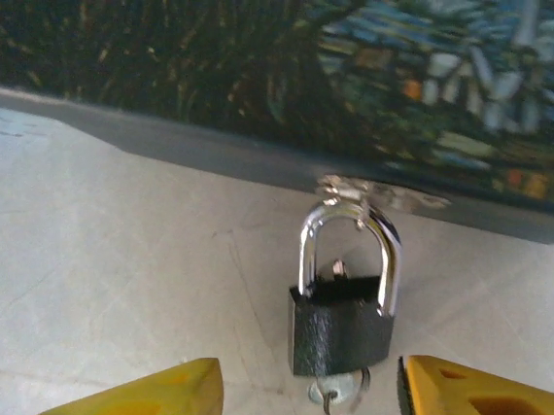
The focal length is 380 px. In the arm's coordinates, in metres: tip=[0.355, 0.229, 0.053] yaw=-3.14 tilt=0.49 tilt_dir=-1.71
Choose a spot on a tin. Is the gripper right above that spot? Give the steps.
Tin: pixel (292, 78)
Where the gripper would land: (308, 359)
Gap right in the image ≈ -0.005 m
Gap up in the image ≈ 0.057 m
Image right, in the arm's axes = (cos(yaw), sin(yaw)) = (cos(-3.14), sin(-3.14)) = (-1.000, -0.002)
Image up, in the arm's axes = (-sin(yaw), cos(yaw)) = (0.002, -1.000)
Move = gap right * image right + gap up * image up = -0.005 * (-1.000, -0.002) + 0.057 * (0.002, -1.000) = (0.005, -0.057) m
New position = tip + move = (0.355, 0.229) + (0.005, -0.057) = (0.360, 0.172) m
Length of the move = sqrt(0.005^2 + (-0.057)^2) = 0.057 m
Lined up (within 0.02 m)? 0.057 >= 0.02, so no
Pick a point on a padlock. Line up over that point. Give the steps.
Padlock: pixel (342, 335)
Where the gripper would land: (308, 359)
Gap right in the image ≈ 0.010 m
Gap up in the image ≈ 0.007 m
Image right, in the arm's axes = (cos(yaw), sin(yaw)) = (cos(-3.14), sin(-3.14)) = (-1.000, -0.002)
Image up, in the arm's axes = (-sin(yaw), cos(yaw)) = (0.002, -1.000)
Move = gap right * image right + gap up * image up = 0.010 * (-1.000, -0.002) + 0.007 * (0.002, -1.000) = (-0.010, -0.007) m
New position = tip + move = (0.355, 0.229) + (-0.010, -0.007) = (0.345, 0.222) m
Length of the move = sqrt((-0.010)^2 + (-0.007)^2) = 0.012 m
Lined up already (within 0.02 m)? 0.012 < 0.02, so yes
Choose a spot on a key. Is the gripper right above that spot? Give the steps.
Key: pixel (340, 394)
Where the gripper would land: (308, 359)
Gap right in the image ≈ 0.012 m
Gap up in the image ≈ -0.018 m
Image right, in the arm's axes = (cos(yaw), sin(yaw)) = (cos(-3.14), sin(-3.14)) = (-1.000, -0.002)
Image up, in the arm's axes = (-sin(yaw), cos(yaw)) = (0.002, -1.000)
Move = gap right * image right + gap up * image up = 0.012 * (-1.000, -0.002) + (-0.018) * (0.002, -1.000) = (-0.012, 0.018) m
New position = tip + move = (0.355, 0.229) + (-0.012, 0.018) = (0.343, 0.247) m
Length of the move = sqrt((-0.012)^2 + 0.018^2) = 0.022 m
Lined up (within 0.02 m)? 0.022 >= 0.02, so no
